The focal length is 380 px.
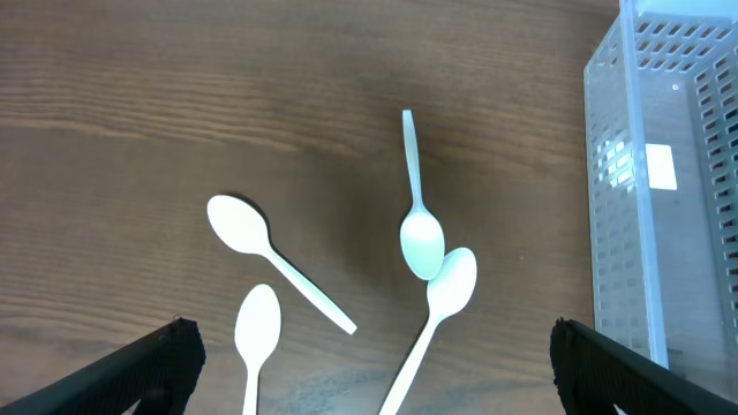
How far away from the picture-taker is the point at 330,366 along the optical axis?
30.0cm

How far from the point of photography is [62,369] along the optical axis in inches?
11.92

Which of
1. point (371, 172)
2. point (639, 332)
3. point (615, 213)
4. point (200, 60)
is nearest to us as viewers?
point (639, 332)

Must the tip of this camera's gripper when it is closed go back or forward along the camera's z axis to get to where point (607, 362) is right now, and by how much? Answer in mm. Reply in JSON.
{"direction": "back", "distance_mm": 22}

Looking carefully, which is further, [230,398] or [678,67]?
[678,67]

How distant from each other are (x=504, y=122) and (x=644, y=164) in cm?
13.6

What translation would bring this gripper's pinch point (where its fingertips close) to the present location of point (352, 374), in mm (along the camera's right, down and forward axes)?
(-15, 99, 203)

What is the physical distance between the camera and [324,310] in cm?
31.2

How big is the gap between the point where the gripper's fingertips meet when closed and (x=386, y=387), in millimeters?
228

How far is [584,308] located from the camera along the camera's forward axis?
12.24 inches

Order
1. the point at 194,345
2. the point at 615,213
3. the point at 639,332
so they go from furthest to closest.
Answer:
the point at 615,213
the point at 639,332
the point at 194,345

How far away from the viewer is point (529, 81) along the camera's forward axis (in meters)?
0.380

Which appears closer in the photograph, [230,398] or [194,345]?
[194,345]

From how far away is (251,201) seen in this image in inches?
13.57

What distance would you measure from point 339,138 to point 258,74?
11.5 centimetres

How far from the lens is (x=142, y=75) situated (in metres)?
0.389

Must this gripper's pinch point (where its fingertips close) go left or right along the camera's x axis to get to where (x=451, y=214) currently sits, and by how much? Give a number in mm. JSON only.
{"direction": "right", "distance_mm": 72}

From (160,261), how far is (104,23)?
0.943 feet

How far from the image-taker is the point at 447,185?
0.346m

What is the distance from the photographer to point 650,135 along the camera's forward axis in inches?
13.88

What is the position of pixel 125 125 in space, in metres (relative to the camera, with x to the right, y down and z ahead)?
(-0.247, -0.083, 0.371)

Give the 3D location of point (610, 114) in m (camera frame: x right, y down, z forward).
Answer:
(0.202, -0.079, 0.315)

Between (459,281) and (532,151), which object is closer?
(459,281)

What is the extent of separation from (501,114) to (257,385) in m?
0.328

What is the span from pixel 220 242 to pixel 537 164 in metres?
0.300

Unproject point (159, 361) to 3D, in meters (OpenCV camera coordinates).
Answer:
(-0.045, 0.032, 0.078)

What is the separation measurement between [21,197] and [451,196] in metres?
0.403
